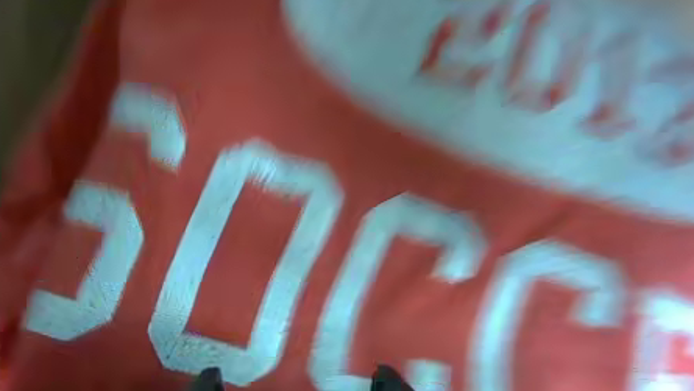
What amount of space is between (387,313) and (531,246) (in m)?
0.045

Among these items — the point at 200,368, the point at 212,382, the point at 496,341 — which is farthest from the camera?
the point at 496,341

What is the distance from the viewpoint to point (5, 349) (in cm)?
10.1

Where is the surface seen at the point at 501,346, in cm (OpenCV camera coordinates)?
(4.0, 3.9, 13.4)

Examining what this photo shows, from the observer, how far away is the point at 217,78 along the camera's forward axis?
12.1cm

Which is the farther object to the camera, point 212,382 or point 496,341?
point 496,341

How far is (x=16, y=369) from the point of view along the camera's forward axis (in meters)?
0.101

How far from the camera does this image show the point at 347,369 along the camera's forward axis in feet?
0.393

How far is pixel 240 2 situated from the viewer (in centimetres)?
12.7

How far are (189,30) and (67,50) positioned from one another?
3.8cm

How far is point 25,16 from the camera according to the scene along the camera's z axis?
12.7 cm

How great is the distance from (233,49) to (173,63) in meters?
0.015

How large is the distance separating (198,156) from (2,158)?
53 mm

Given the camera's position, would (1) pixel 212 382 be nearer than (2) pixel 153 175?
Yes

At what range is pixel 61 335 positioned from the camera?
0.103m

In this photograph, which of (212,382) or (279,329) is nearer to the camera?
(212,382)

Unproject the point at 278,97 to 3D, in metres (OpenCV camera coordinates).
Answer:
(-0.017, -0.024, 0.125)

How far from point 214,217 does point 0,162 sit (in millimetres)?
59

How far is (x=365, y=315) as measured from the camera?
123 millimetres

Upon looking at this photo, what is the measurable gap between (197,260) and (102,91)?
0.156 feet

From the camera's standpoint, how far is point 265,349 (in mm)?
115

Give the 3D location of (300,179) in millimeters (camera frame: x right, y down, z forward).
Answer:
(-12, -4, 124)

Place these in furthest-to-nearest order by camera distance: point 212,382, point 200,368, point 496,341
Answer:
1. point 496,341
2. point 200,368
3. point 212,382
